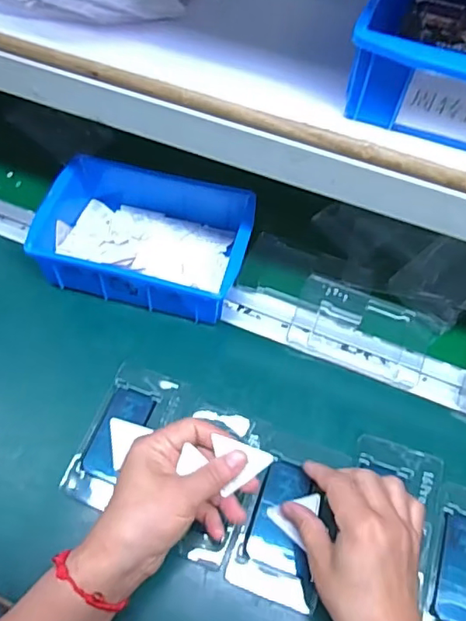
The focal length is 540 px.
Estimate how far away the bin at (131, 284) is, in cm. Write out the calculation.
Endpoints: (35, 213), (242, 263)
Actual span ≈ 22.2 cm
Apparent span = √((242 − 35)² + (263 − 213)²) = 213 px
Depth = focal length × actual span ÷ apparent span = 540 × 22.2 ÷ 213 = 56.3 cm
